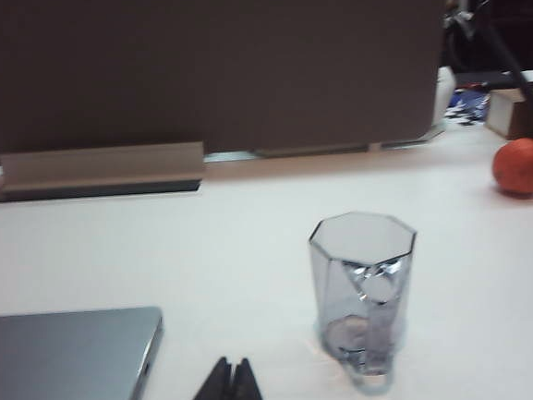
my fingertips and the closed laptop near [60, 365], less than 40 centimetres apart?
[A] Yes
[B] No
A
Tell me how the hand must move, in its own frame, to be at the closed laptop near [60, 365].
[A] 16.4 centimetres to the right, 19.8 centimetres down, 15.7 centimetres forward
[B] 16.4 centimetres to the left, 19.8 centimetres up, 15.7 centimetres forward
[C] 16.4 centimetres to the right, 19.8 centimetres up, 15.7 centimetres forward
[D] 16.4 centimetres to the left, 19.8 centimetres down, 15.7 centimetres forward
D
